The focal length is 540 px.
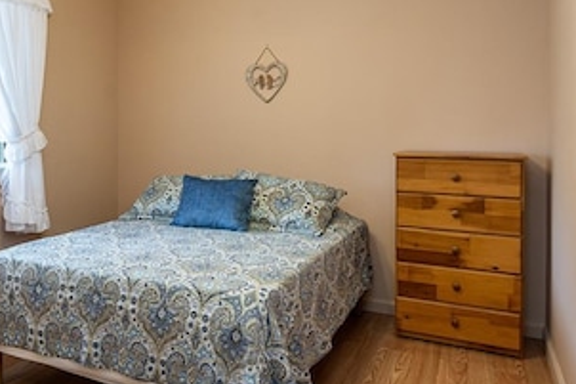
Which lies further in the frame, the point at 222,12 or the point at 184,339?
the point at 222,12

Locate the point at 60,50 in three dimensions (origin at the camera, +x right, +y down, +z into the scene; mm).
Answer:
(-1650, -1019, 3607)

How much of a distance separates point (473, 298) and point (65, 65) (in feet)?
9.87

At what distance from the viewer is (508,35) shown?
3.46 metres

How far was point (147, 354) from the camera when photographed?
2120mm

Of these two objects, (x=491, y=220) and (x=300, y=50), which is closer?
(x=491, y=220)

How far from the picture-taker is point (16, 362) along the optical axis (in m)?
2.75

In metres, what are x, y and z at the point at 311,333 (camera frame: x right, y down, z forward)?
(0.08, 0.61, 2.53)

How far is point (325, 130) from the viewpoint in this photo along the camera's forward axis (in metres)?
3.86

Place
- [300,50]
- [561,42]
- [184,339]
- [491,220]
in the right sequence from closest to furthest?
[184,339] → [561,42] → [491,220] → [300,50]

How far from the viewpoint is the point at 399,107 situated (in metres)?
3.70

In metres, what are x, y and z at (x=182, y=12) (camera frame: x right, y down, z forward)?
(-0.84, -1.42, 4.09)

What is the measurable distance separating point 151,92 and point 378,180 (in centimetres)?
189

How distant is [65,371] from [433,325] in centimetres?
203

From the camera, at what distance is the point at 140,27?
4214 millimetres

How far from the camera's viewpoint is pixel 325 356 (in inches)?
114

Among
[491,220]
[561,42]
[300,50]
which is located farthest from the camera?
[300,50]

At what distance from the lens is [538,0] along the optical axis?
3.39 metres

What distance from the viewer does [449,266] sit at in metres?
3.29

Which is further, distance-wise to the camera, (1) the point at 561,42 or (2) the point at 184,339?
(1) the point at 561,42

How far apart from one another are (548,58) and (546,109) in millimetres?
294

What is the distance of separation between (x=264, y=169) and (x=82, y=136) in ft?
4.62

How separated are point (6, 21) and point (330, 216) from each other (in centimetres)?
234
